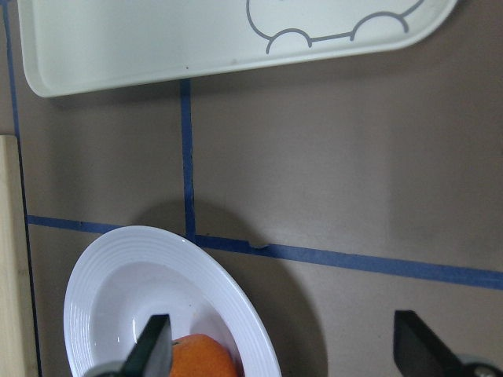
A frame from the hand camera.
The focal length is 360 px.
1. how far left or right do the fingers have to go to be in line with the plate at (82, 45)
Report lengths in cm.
Around 16.6 centimeters left.
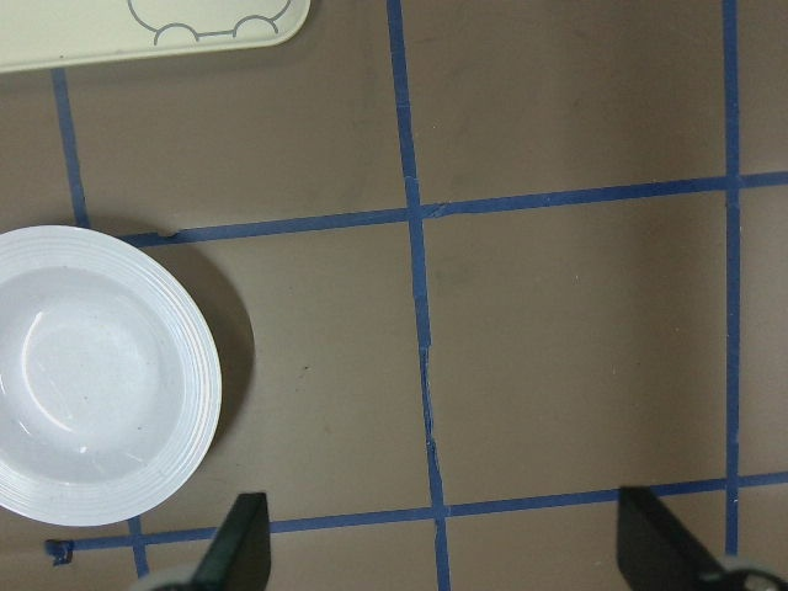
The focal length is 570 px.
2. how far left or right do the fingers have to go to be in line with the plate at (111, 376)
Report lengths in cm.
Around 23.1 centimeters left.
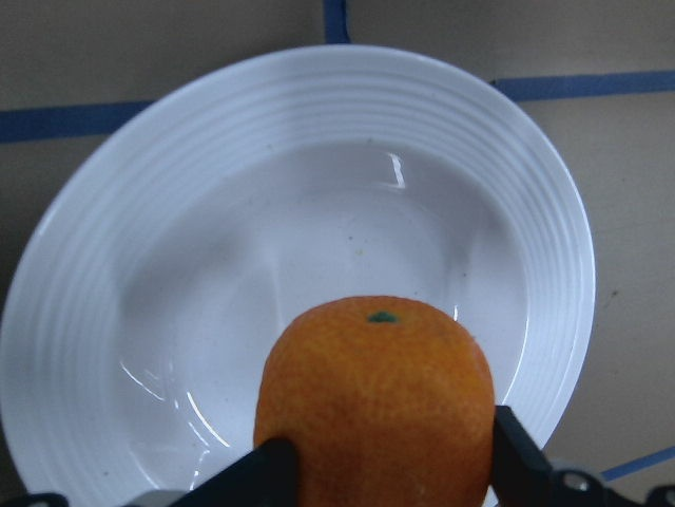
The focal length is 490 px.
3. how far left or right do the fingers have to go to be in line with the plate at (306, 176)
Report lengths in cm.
Around 2.4 centimeters left.
